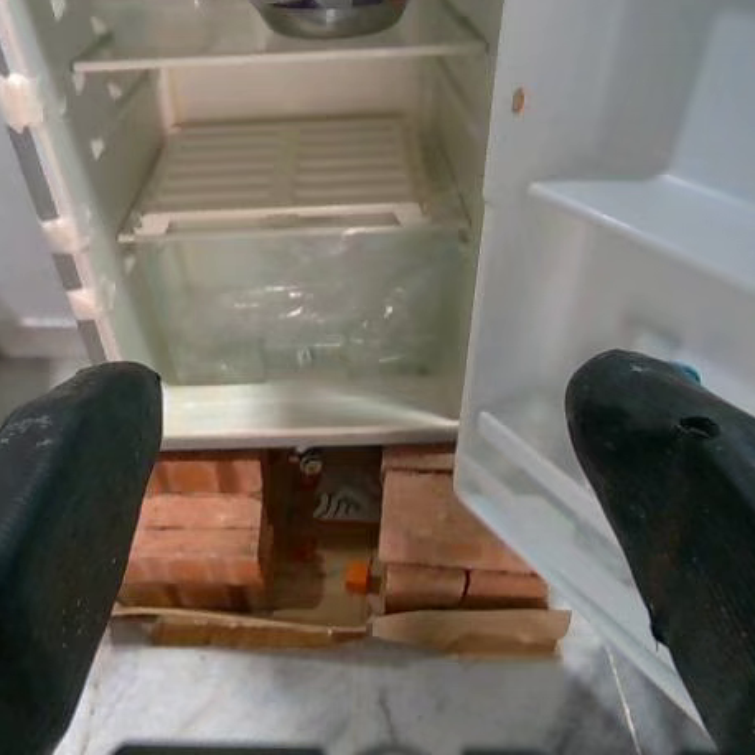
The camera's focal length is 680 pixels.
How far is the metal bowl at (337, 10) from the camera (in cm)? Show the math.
Actual size ≈ 14.2 cm
Opposite edges: (259, 10), (404, 10)
Apparent size = 404 − 259 = 145 px
Distance from the camera = focal length × actual size ÷ apparent size = 680 × 14.2 ÷ 145 = 66.6 cm
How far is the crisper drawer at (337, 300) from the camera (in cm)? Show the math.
Actual size ≈ 36.0 cm
Opposite edges: (154, 307), (454, 297)
Apparent size = √((454 − 154)² + (307 − 297)²) = 300 px
Distance from the camera = focal length × actual size ÷ apparent size = 680 × 36.0 ÷ 300 = 81.6 cm
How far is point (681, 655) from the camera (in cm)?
7.6
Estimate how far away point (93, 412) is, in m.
0.08
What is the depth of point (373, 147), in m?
0.84
